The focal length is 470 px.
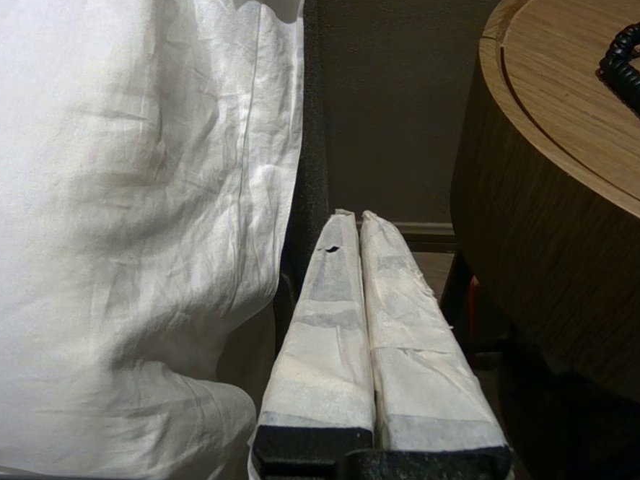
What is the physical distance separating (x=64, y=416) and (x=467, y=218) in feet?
1.070

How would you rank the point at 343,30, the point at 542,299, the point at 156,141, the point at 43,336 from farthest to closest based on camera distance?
the point at 343,30 > the point at 542,299 > the point at 156,141 > the point at 43,336

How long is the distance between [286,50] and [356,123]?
443 mm

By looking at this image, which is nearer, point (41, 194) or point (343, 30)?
point (41, 194)

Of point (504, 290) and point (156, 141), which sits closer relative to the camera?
point (156, 141)

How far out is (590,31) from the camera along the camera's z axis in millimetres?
381

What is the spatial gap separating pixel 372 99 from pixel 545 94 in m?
0.402

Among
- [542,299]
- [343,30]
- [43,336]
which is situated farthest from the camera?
[343,30]

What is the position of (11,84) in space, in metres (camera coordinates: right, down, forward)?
(-0.141, -0.071, 0.217)

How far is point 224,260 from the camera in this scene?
0.262 m

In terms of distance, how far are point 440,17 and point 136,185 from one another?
524 millimetres

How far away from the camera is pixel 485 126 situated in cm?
34.4

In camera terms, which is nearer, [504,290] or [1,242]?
[1,242]

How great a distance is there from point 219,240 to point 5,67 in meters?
0.129

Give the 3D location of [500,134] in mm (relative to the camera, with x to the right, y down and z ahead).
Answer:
(123, -71, 323)

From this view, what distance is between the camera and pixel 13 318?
0.184m

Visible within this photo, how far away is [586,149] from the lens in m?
0.295

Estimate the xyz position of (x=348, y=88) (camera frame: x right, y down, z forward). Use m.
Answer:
(0.045, -0.221, 0.700)

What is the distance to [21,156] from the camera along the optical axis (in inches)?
8.01

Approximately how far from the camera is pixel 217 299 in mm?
251

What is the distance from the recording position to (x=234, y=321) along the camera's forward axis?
0.924 ft

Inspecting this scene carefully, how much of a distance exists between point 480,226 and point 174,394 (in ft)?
0.876

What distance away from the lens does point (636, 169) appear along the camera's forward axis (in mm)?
282
